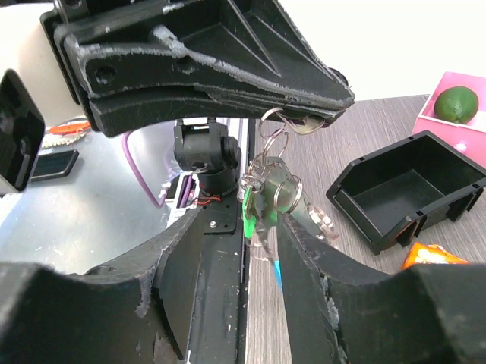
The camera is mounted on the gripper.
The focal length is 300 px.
Query: If the orange packet at pixel <421, 254> and the green tag at pixel <248, 221> swapped places, which way would the green tag at pixel <248, 221> have to move across the image, right or left?
A. left
B. right
Result: B
Query: Seen from the wrist camera, if a straight sideways move brings the gripper against the orange packet at pixel <421, 254>, which side of the orange packet at pixel <421, 254>, right or left, gets touched?
A. left
B. right
Result: A
Query: If the photo were rotated 360 degrees, which side would the black bin at pixel <415, 183> end up on, left or right?
A. left
B. right
Result: B
Query: If a marble started at the black bin at pixel <415, 183> and rolled straight toward the right edge of the photo, would it cross the photo's centre line?
A. yes
B. no
Result: B
Query: A gripper starting at the camera moves straight at a fixed speed. Which of the green tag at pixel <248, 221> or the orange packet at pixel <421, 254> takes more time to reach?
A. the orange packet
B. the green tag
Result: A
